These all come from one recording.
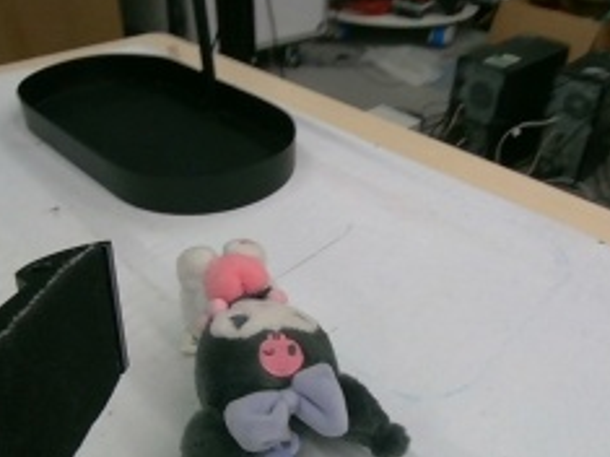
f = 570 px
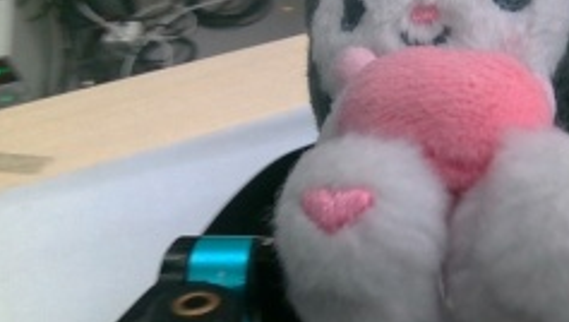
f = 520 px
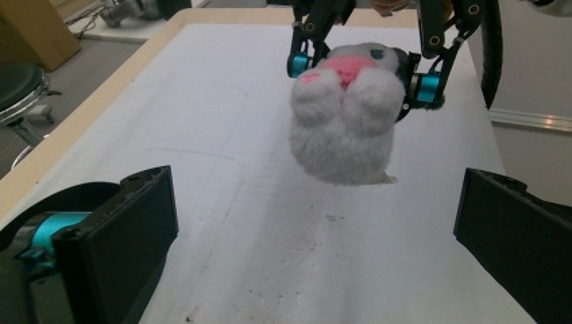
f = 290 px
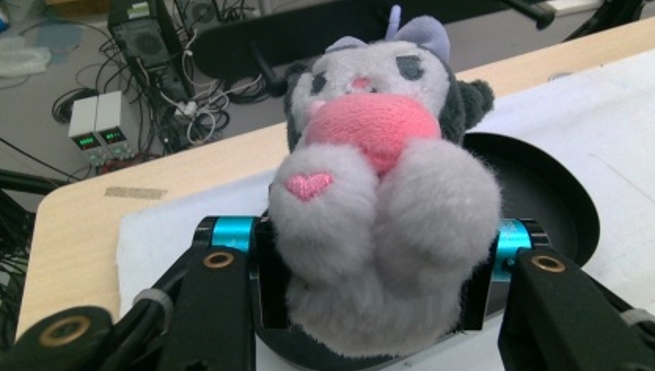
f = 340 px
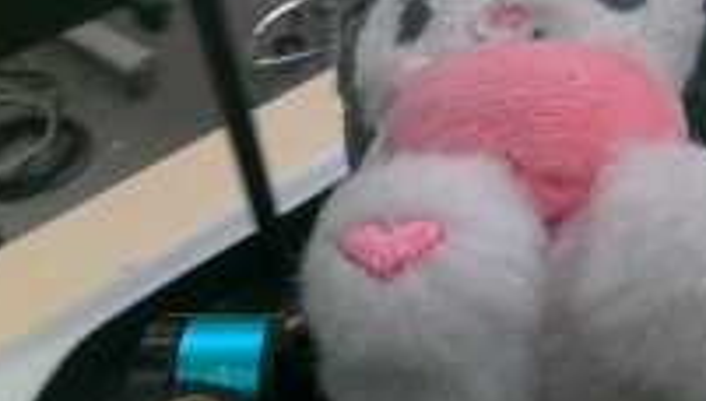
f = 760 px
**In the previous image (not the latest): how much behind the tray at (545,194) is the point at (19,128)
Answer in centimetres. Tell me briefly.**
Just about 106.2 cm.

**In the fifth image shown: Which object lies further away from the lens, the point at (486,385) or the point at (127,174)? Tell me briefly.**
The point at (127,174), I'd say.

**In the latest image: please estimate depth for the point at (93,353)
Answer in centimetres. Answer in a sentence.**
The point at (93,353) sits about 31.9 cm away.

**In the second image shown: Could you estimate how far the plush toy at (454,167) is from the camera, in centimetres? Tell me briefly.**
Maybe 6.5 cm.

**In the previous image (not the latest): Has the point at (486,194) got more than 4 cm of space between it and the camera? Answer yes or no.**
Yes

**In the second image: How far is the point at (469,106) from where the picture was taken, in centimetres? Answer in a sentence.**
I'd estimate 6.6 cm.

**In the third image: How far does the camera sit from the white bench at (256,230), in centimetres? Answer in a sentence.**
I'd estimate 27.2 cm.

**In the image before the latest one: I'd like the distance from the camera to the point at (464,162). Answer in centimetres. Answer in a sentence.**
I'd estimate 6.5 cm.

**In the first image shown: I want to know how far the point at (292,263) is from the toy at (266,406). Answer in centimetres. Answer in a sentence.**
It comes to 15.0 cm.

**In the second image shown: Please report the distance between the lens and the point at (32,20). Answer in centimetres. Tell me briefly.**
Approximately 142.5 cm.

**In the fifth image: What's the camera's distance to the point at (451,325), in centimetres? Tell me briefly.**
Roughly 6.3 cm.

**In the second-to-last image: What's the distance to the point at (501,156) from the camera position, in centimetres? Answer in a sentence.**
I'd say 33.5 cm.

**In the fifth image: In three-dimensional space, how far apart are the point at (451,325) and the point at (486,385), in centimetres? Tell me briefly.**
Somewhere around 0.6 cm.

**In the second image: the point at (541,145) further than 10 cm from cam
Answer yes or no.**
No

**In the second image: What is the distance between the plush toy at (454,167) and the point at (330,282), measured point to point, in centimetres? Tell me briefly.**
Around 2.2 cm, point to point.

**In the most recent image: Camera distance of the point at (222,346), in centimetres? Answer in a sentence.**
The camera is 8.6 cm from the point at (222,346).

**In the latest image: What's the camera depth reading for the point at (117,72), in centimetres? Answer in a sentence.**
The point at (117,72) sits about 156.8 cm away.

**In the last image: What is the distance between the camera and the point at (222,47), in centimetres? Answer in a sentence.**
I'd estimate 25.9 cm.

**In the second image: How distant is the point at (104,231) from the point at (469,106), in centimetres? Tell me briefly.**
Just about 22.8 cm.

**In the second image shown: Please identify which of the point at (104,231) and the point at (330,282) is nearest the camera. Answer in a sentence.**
The point at (330,282) is nearer the lens.

